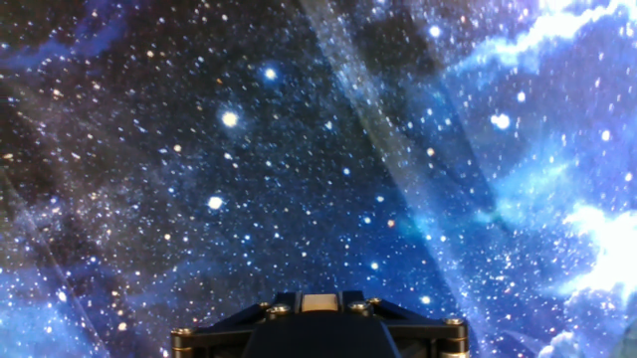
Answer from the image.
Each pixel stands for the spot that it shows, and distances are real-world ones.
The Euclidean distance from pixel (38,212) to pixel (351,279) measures 20.1 cm.
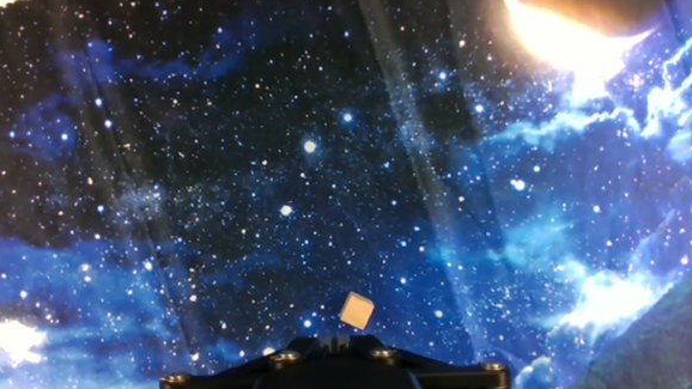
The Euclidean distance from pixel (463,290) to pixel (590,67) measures 19.9 cm.
